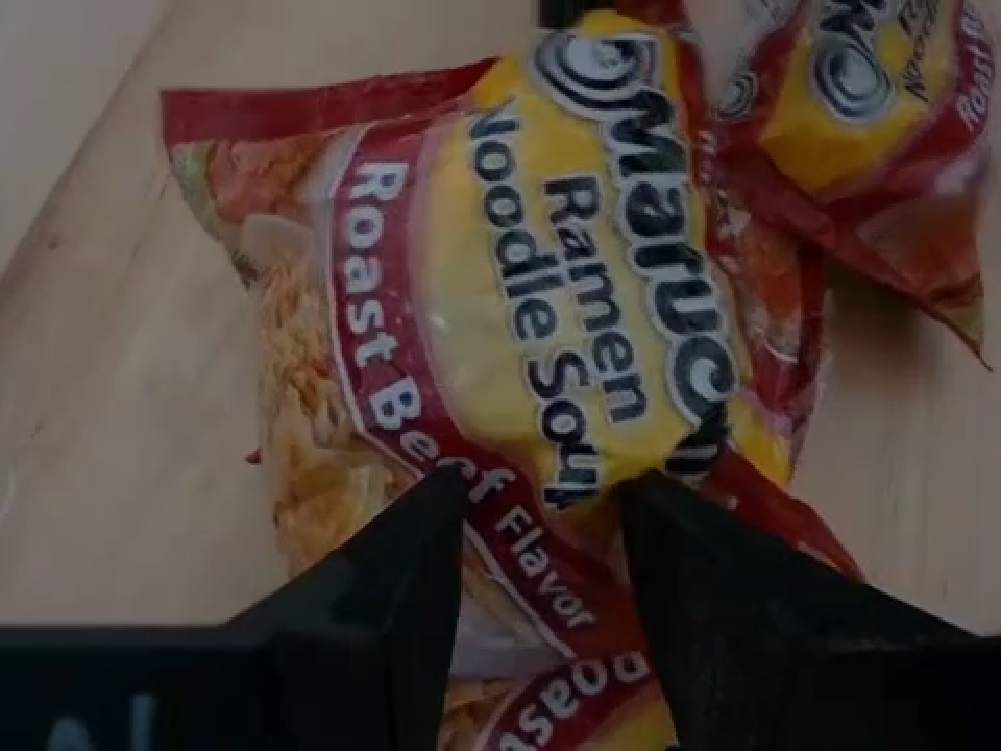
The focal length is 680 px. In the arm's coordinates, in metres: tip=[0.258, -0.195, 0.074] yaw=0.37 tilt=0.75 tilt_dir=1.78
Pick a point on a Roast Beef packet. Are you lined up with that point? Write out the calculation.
Roast Beef packet: at (526, 293)
Going straight down, the gripper lands at: (551, 499)
Gap right in the picture ≈ -0.009 m
Gap up in the picture ≈ 0.024 m
Picture right, in the arm's axes = (cos(yaw), sin(yaw)) = (cos(0.37), sin(0.37)) = (0.932, 0.362)
Picture up, in the arm's axes = (-sin(yaw), cos(yaw)) = (-0.362, 0.932)
Move = gap right · picture right + gap up · picture up = -0.009 · (0.932, 0.362) + 0.024 · (-0.362, 0.932) = (-0.017, 0.019) m
New position = tip + move = (0.258, -0.195) + (-0.017, 0.019) = (0.241, -0.176) m
Distance to move = √((-0.017)² + 0.019²) = 0.025 m
Lined up (within 0.02 m)? 0.025 ≥ 0.02, so no
